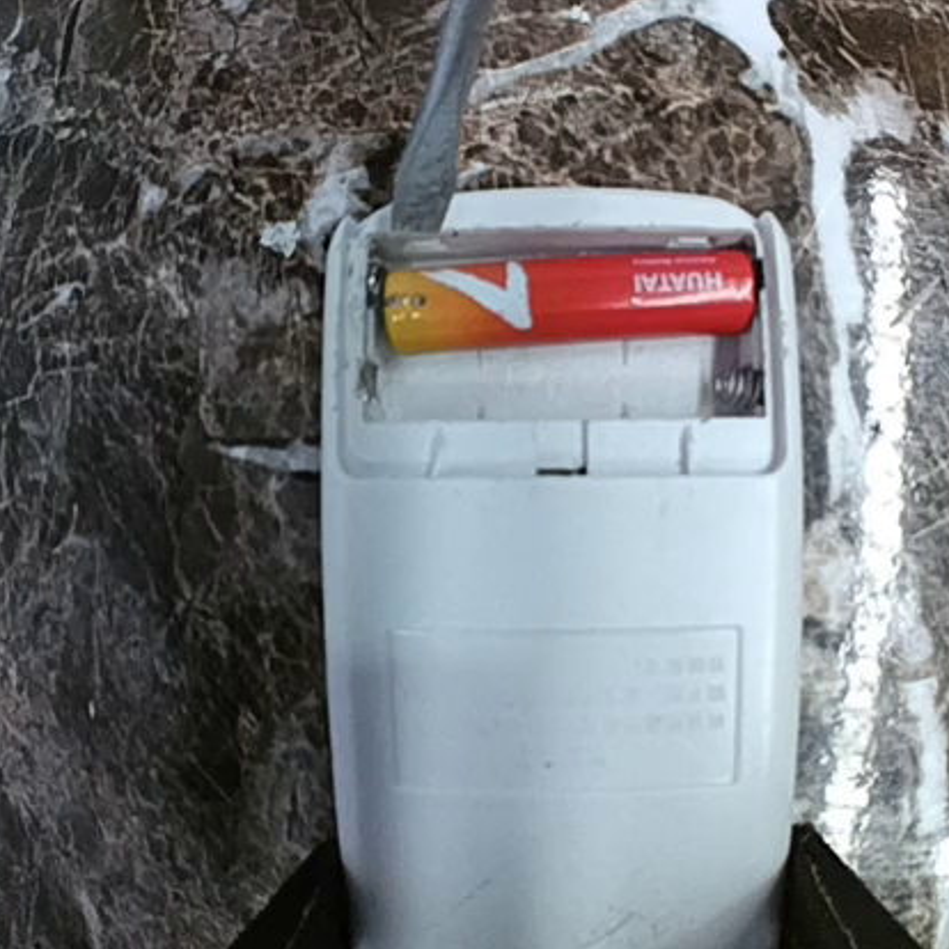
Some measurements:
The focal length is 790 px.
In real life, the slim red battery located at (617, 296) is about 43 mm long.
